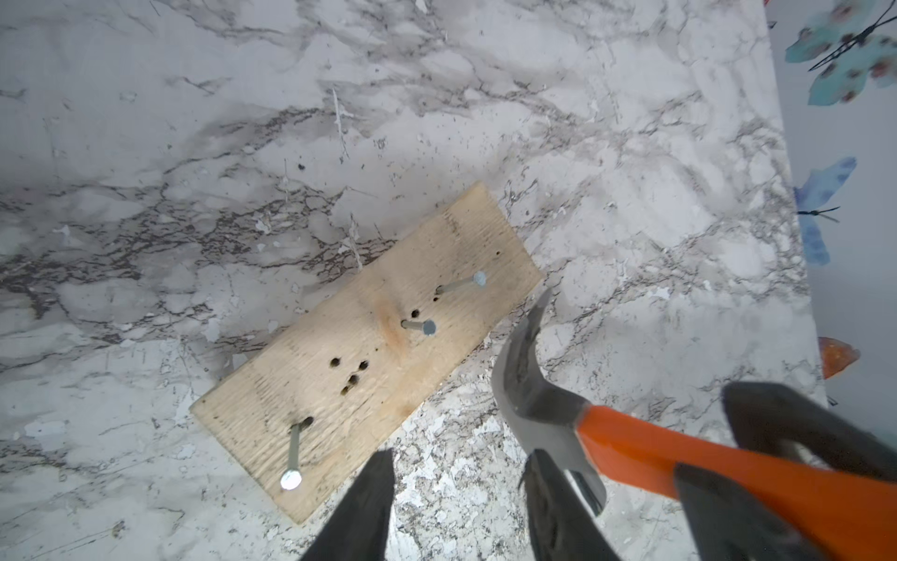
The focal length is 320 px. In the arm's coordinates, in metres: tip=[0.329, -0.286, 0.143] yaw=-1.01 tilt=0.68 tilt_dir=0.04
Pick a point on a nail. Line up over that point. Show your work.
Nail: at (478, 279)
Going straight down, the gripper lands at: (391, 395)
Error right in the picture ~ 0.048 m
Error up in the picture ~ 0.063 m
Picture right, in the arm's axes = (cos(yaw), sin(yaw)) = (cos(-1.01), sin(-1.01)) = (0.532, -0.847)
Picture up, in the arm's axes = (-sin(yaw), cos(yaw)) = (0.847, 0.532)
Move = error right * picture right + error up * picture up = 0.048 * (0.532, -0.847) + 0.063 * (0.847, 0.532) = (0.079, -0.007) m
Goal = tip + move = (0.329, -0.286) + (0.079, -0.007) = (0.408, -0.293) m
Distance to move = sqrt(0.079**2 + (-0.007)**2) = 0.079 m
Lined up to begin with (within 0.02 m)? 0.079 >= 0.02, so no
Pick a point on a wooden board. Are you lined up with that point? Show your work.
Wooden board: at (288, 386)
Going straight down, the gripper lands at: (391, 395)
Error right in the picture ~ -0.054 m
Error up in the picture ~ 0.009 m
Picture right, in the arm's axes = (cos(yaw), sin(yaw)) = (cos(-1.01), sin(-1.01)) = (0.532, -0.847)
Picture up, in the arm's axes = (-sin(yaw), cos(yaw)) = (0.847, 0.532)
Move = error right * picture right + error up * picture up = -0.054 * (0.532, -0.847) + 0.009 * (0.847, 0.532) = (-0.021, 0.051) m
Goal = tip + move = (0.329, -0.286) + (-0.021, 0.051) = (0.308, -0.235) m
Distance to move = sqrt((-0.021)**2 + 0.051**2) = 0.055 m
Lined up (within 0.02 m)? 0.055 >= 0.02, so no
